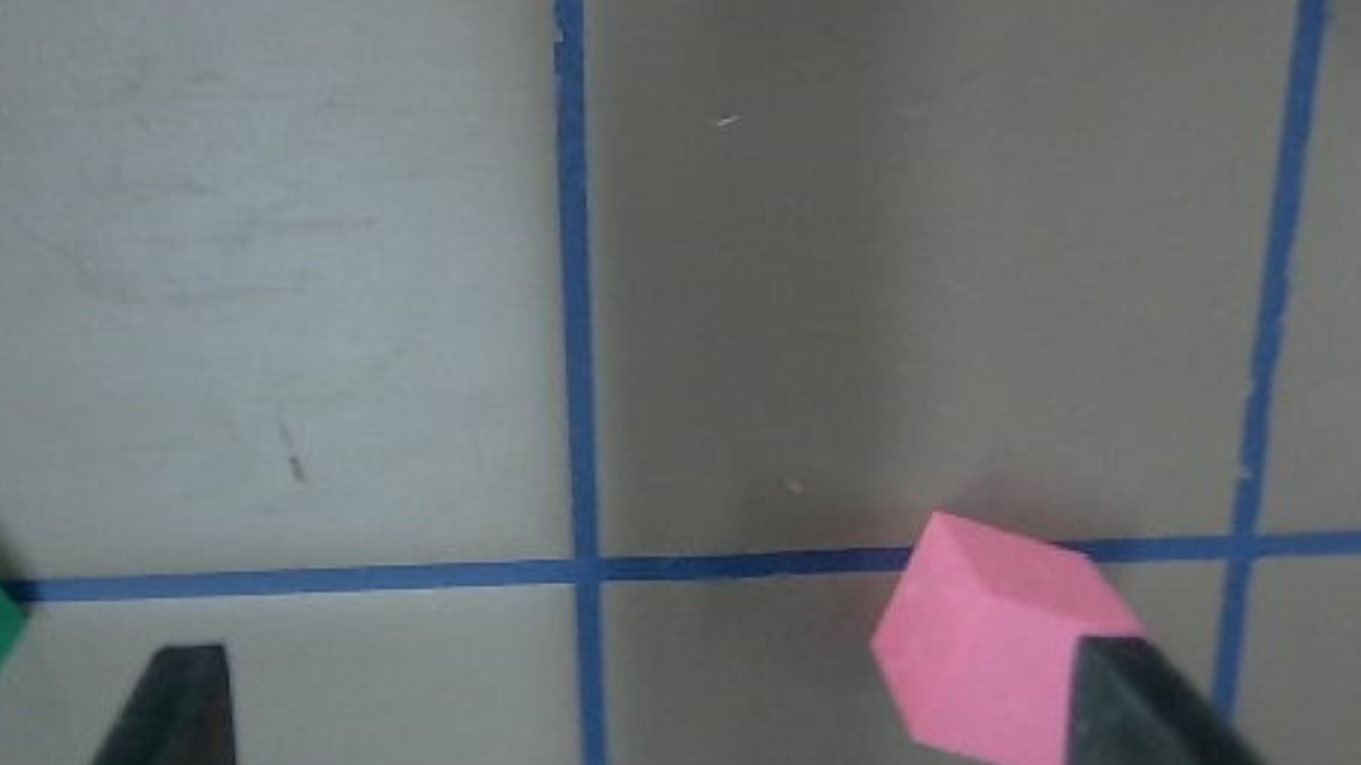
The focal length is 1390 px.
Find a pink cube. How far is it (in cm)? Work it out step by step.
Location: (993, 608)
Edges: (952, 750), (1049, 546)
Apparent size = sqrt((1049 - 952)^2 + (750 - 546)^2) = 226 px
True size: about 7.8 cm
Distance from the camera = focal length * true size / apparent size = 1390 * 7.8 / 226 = 48.0 cm
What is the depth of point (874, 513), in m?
0.50
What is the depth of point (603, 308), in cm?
47.4
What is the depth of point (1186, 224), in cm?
46.5
